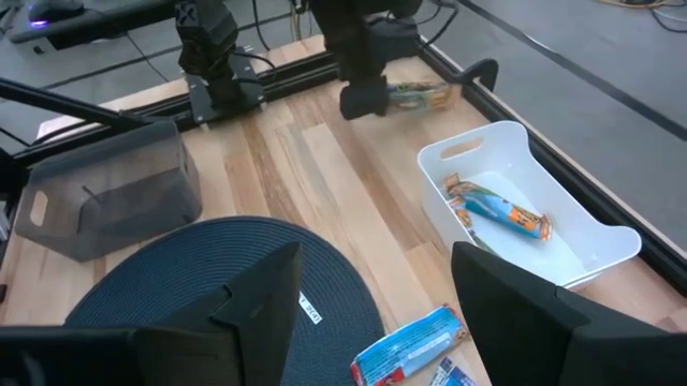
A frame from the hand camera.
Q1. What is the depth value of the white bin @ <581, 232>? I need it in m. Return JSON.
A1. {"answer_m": 0.377}

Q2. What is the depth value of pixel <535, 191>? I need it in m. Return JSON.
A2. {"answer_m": 0.419}

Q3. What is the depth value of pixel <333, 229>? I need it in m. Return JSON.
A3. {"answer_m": 0.446}

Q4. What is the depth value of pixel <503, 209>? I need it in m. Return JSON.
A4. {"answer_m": 0.401}

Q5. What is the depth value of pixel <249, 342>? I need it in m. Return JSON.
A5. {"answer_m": 0.064}

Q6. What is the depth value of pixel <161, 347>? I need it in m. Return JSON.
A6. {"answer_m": 0.038}

